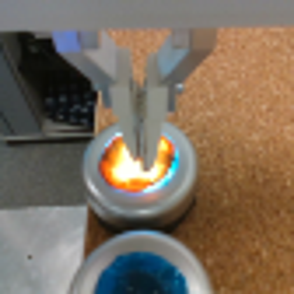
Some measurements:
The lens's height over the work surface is 212 mm.
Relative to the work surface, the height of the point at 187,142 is 36 mm.
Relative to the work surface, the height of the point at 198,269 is 39 mm.
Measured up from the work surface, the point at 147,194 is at 40 mm.
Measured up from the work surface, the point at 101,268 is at 44 mm.
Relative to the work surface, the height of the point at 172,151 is 41 mm.
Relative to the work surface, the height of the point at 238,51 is 0 mm.
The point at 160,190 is 39 mm above the work surface.
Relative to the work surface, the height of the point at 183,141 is 37 mm.
